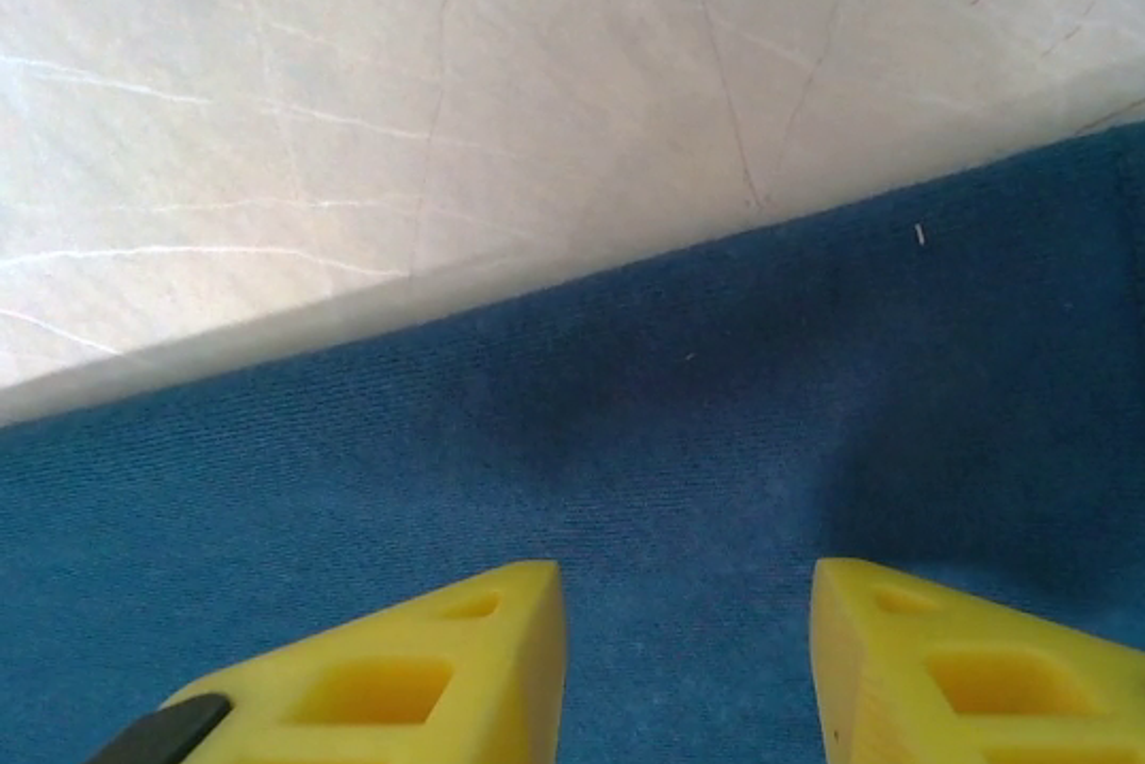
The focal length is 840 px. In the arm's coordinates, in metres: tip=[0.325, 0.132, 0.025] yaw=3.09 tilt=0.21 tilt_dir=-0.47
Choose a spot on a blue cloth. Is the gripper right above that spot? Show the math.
Blue cloth: at (1080, 407)
Where the gripper would land: (704, 527)
Error right in the image ≈ 0.041 m
Error up in the image ≈ 0.022 m
Image right, in the arm's axes = (cos(yaw), sin(yaw)) = (cos(3.09), sin(3.09)) = (-0.999, 0.052)
Image up, in the arm's axes = (-sin(yaw), cos(yaw)) = (-0.052, -0.999)
Move = error right × image right + error up × image up = 0.041 × (-0.999, 0.052) + 0.022 × (-0.052, -0.999) = (-0.042, -0.020) m
New position = tip + move = (0.325, 0.132) + (-0.042, -0.020) = (0.283, 0.112) m
Distance to move = √((-0.042)² + (-0.020)²) = 0.047 m
Lined up (within 0.02 m)? 0.047 ≥ 0.02, so no
